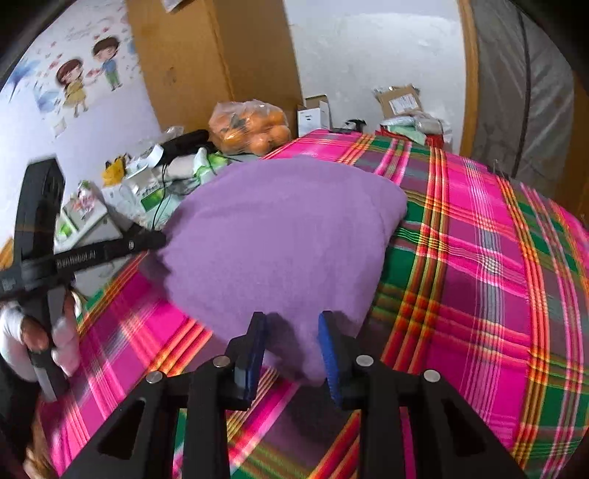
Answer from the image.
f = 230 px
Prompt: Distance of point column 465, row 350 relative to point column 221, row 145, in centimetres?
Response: 83.3 centimeters

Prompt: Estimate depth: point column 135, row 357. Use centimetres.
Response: 15.1 centimeters

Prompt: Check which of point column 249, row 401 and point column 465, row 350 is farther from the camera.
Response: Point column 465, row 350

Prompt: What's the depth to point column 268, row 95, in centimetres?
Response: 93.8 centimeters

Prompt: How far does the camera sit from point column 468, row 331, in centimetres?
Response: 12.3 centimeters

